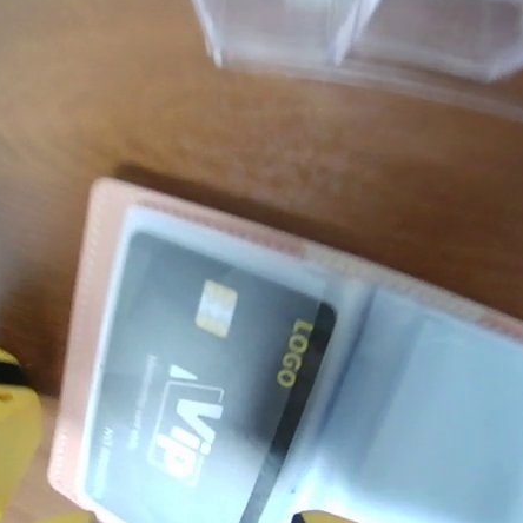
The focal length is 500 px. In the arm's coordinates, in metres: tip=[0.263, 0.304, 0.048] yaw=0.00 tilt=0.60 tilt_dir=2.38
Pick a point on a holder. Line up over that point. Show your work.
Holder: at (478, 411)
Going straight down, the gripper lands at: (277, 457)
Gap right in the picture: about 0.048 m
Gap up in the picture: about 0.016 m
Picture right, in the arm's axes = (cos(yaw), sin(yaw)) = (cos(0.00), sin(0.00)) = (1.000, 0.000)
Picture up, in the arm's axes = (-sin(yaw), cos(yaw)) = (0.000, 1.000)
Move = gap right * picture right + gap up * picture up = 0.048 * (1.000, 0.000) + 0.016 * (0.000, 1.000) = (0.048, 0.016) m
Goal = tip + move = (0.263, 0.304) + (0.048, 0.016) = (0.311, 0.320) m
Distance to move = sqrt(0.048^2 + 0.016^2) = 0.051 m
Lined up before the move (within 0.02 m)? 0.051 >= 0.02, so no
